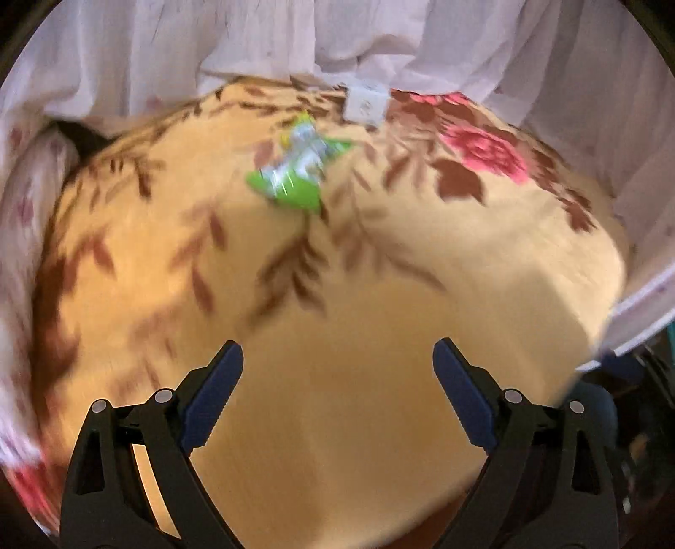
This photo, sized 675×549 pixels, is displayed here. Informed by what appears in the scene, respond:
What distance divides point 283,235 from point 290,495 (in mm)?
209

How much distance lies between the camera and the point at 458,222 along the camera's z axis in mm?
274

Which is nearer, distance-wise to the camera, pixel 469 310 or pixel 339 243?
pixel 469 310

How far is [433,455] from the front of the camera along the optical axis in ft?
0.424

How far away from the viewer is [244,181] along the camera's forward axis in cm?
26.2

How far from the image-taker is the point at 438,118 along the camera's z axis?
420 mm

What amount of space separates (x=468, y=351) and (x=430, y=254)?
10.3 cm

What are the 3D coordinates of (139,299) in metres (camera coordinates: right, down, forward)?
(-0.183, 0.023, 0.185)

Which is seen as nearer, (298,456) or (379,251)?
(298,456)

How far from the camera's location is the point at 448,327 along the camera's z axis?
0.590ft

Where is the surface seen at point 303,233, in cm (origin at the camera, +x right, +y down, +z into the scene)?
(-3.4, -3.8, 23.9)

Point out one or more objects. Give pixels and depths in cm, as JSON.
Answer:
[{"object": "small white box", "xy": [365, 104], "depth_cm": 33.3}, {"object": "yellow floral blanket", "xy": [338, 296], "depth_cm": 20.1}]

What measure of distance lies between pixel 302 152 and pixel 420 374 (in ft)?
0.709

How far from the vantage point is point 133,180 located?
0.254 meters

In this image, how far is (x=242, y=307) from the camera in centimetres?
19.7

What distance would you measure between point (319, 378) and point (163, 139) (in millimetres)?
430

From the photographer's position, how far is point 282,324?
0.180m

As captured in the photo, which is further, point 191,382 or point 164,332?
point 164,332
